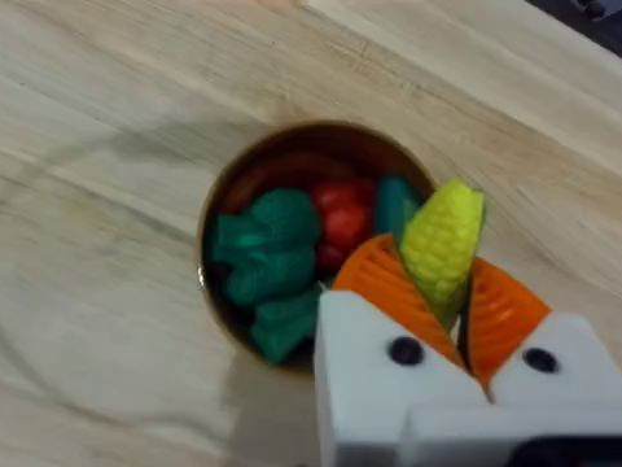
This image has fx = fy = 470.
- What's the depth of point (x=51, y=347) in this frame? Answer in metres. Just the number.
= 0.315
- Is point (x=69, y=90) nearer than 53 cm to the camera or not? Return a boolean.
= True
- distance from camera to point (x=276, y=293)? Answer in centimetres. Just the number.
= 25.3
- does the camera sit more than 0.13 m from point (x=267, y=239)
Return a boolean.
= True
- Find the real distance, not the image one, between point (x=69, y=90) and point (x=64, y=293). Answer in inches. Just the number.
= 5.4
